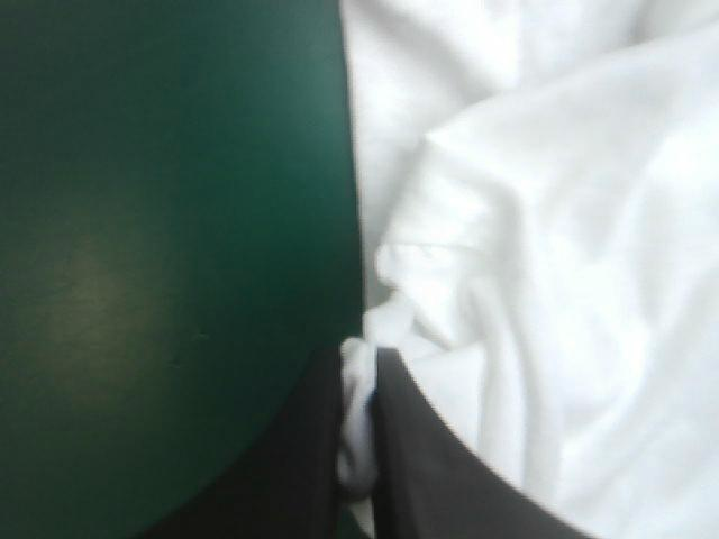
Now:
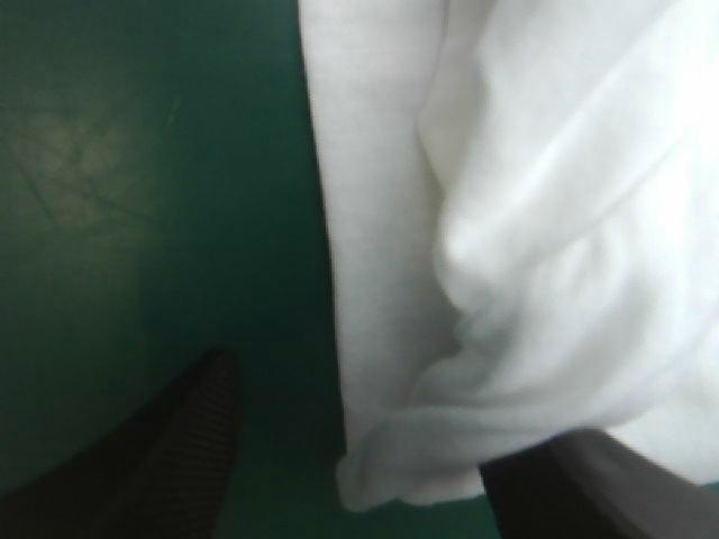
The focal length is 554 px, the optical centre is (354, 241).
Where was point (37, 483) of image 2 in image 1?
on the gripper
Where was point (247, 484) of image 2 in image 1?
out of view
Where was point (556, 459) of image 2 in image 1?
on the gripper
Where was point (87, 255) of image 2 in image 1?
out of view
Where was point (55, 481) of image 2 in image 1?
on the gripper
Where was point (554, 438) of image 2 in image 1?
on the gripper
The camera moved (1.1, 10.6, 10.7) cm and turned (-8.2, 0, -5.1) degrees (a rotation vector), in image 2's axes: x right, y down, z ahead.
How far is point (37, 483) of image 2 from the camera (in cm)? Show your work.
In image 1: it moves with the camera, so can't triangulate
Estimated depth ≈ 7.0 cm
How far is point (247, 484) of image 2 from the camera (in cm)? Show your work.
In image 1: out of view, so can't triangulate
Estimated depth ≈ 13.1 cm
